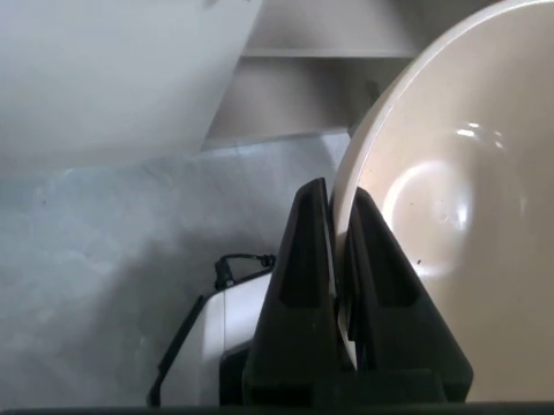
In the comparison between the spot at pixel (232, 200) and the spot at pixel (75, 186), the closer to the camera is the spot at pixel (75, 186).
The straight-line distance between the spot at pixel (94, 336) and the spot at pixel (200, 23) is 58.6 centimetres.
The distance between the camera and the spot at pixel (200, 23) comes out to 41.5 centimetres.
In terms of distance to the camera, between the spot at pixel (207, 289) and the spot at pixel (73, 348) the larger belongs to the spot at pixel (207, 289).
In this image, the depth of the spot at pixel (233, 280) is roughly 62.5 centimetres.
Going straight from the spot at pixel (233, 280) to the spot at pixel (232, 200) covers 29.9 centimetres.
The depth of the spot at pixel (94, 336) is 71.5 centimetres.
